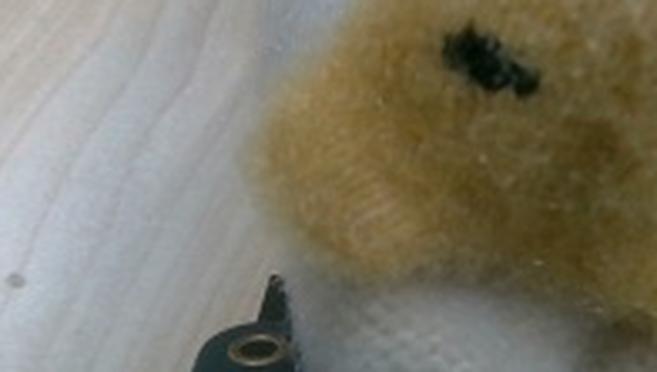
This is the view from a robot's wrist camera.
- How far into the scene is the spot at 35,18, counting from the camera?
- 8.5 in.
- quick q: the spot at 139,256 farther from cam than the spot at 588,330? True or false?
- True.
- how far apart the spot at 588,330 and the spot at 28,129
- 6.7 in.
